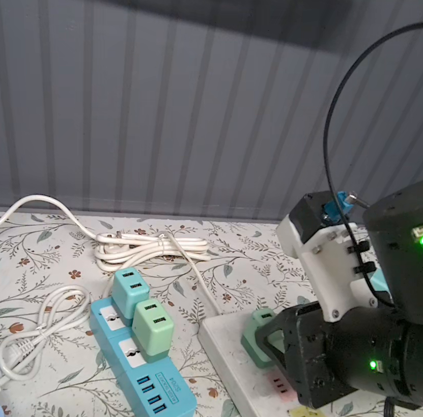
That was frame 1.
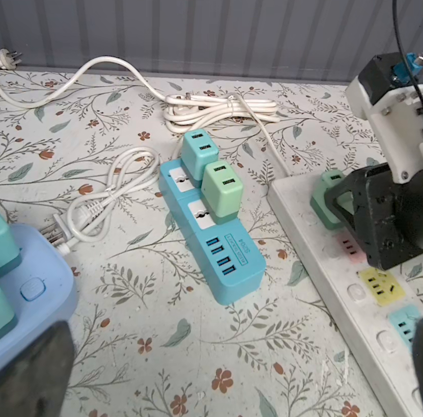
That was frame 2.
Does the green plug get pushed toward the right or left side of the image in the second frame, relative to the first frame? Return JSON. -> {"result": "right"}
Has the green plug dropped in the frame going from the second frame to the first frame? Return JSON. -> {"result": "yes"}
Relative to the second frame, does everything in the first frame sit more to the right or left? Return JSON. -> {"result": "left"}
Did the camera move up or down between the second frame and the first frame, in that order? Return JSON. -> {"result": "up"}
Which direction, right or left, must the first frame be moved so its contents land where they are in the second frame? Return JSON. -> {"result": "right"}
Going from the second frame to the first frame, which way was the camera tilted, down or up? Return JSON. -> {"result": "up"}
